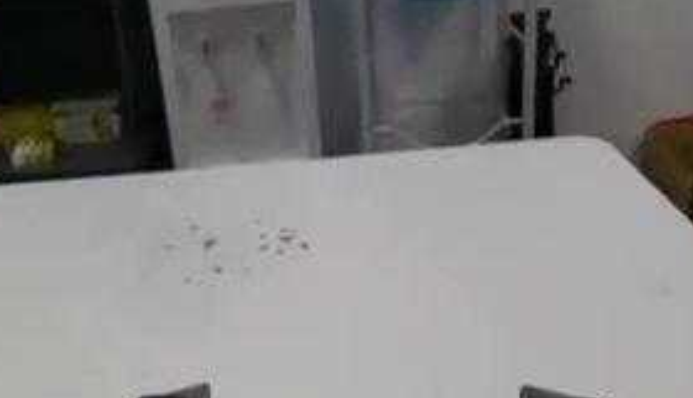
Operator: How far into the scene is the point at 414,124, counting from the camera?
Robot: ~2.02 metres
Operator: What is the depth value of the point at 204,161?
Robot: ~1.64 metres
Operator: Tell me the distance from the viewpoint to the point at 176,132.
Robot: ~1.61 metres
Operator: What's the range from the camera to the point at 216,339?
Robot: ~0.48 metres
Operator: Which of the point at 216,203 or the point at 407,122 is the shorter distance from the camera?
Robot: the point at 216,203
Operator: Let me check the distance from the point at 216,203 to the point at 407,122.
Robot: ~1.40 metres
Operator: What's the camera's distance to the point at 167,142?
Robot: ~1.87 metres
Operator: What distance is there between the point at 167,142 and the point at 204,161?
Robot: ~0.26 metres
